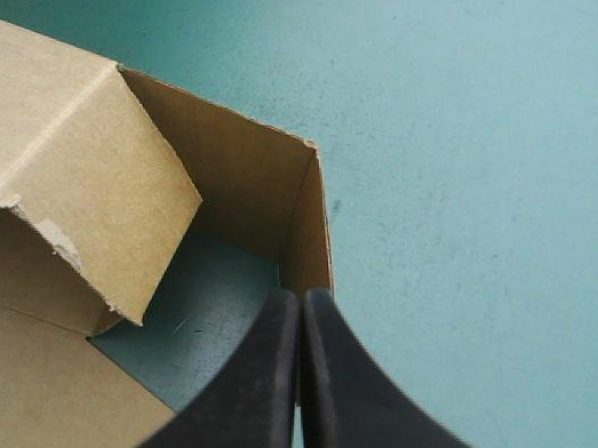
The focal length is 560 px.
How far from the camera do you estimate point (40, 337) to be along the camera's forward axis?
0.38 metres

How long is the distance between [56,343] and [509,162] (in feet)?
1.28

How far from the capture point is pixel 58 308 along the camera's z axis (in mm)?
391

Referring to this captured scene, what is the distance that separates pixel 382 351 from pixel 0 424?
0.25 meters

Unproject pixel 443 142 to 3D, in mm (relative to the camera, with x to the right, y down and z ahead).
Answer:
(127, -72, 498)

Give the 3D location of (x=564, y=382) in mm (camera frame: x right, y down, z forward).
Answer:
(195, 116, 433)

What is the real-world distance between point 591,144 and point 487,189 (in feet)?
0.40

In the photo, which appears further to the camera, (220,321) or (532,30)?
(532,30)

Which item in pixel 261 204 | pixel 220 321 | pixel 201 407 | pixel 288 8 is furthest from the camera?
pixel 288 8

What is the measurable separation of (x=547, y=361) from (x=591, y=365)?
36mm

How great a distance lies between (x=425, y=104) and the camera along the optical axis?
20.10 inches

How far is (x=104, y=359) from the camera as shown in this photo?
0.39 metres

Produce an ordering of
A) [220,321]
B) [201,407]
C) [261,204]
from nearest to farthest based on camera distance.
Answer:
[201,407] → [261,204] → [220,321]

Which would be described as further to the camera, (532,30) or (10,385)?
(532,30)

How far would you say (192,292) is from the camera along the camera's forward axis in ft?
1.36

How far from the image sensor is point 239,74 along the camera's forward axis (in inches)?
19.39

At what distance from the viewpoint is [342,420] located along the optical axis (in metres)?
0.07

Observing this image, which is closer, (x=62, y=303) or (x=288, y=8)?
(x=62, y=303)

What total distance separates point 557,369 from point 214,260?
0.877 ft

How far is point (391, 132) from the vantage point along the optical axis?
49.4 cm

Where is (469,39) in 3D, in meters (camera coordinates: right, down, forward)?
(0.168, -0.182, 0.550)

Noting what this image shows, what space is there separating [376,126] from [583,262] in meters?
0.20

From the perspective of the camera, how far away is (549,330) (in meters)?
0.45
